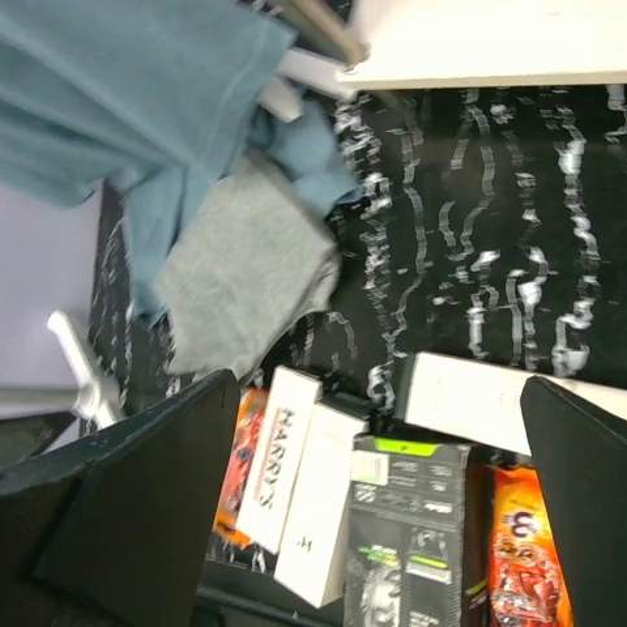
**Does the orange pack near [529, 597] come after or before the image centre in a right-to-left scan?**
before

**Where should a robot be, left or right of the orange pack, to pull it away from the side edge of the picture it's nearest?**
left

